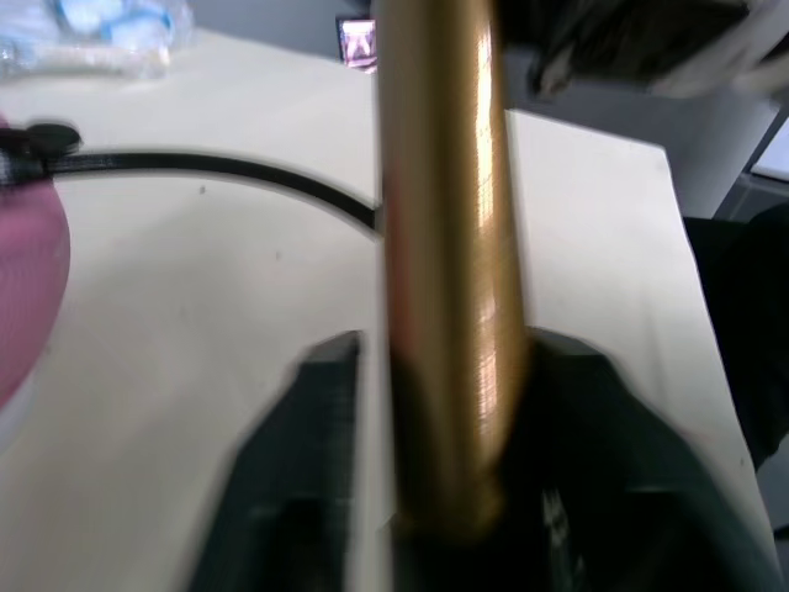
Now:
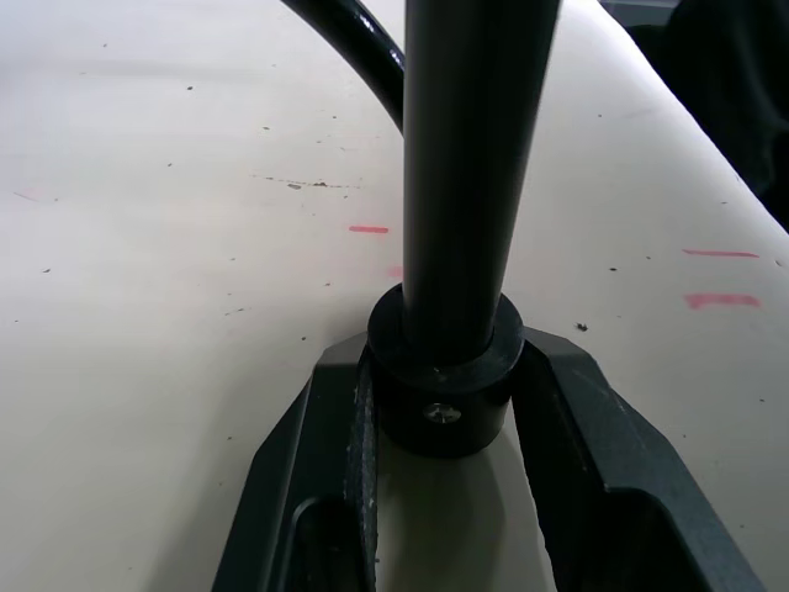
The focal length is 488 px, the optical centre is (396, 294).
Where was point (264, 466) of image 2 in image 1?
on the gripper
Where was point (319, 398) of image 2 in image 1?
on the gripper
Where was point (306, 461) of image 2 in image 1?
on the gripper
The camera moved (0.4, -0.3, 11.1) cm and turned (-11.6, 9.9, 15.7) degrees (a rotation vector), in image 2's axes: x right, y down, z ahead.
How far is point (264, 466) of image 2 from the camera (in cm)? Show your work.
In image 1: it moves with the camera, so can't triangulate
Depth ≈ 6.4 cm
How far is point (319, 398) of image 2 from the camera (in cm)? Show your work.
In image 1: it moves with the camera, so can't triangulate
Depth ≈ 7.0 cm
